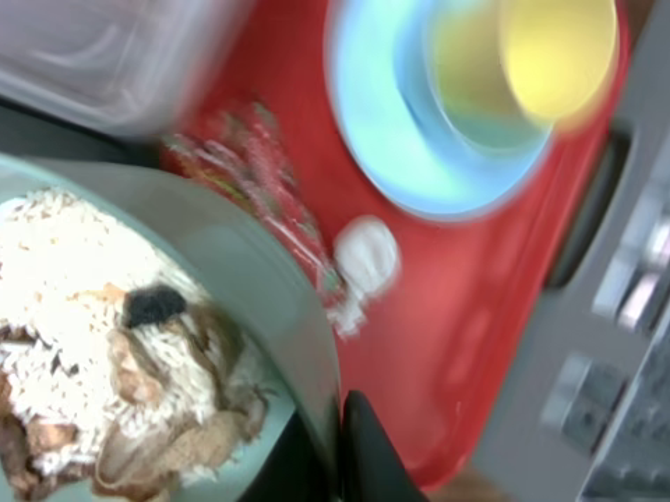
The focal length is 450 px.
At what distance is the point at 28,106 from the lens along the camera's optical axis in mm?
204

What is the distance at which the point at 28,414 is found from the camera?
0.119m

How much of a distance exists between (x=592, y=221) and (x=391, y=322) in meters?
0.193

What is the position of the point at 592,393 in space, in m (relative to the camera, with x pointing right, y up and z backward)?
(0.193, -0.107, -0.334)

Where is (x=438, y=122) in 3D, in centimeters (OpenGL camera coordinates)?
(6.0, 7.4, -26.0)

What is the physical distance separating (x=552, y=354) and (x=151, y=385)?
0.337 metres

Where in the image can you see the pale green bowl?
(212, 265)

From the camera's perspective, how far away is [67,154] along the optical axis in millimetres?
215

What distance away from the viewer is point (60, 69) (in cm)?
20.5

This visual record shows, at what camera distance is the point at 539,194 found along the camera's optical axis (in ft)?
1.198

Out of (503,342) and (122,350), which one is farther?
(503,342)

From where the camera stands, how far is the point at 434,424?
37.2 centimetres

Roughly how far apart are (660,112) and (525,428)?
27.3 centimetres

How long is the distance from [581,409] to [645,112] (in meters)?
0.240

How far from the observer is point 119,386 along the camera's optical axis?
116 mm

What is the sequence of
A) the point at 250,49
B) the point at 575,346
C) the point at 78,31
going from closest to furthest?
the point at 78,31, the point at 250,49, the point at 575,346

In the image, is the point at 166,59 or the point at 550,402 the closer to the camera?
the point at 166,59

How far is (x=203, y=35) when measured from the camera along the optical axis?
0.226 metres
